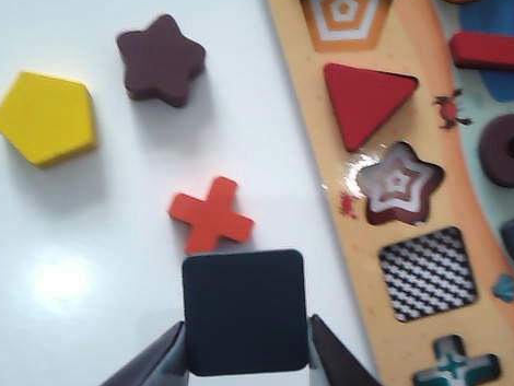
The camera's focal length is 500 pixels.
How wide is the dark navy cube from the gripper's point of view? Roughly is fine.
about 28 mm
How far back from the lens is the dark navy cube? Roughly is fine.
about 114 mm
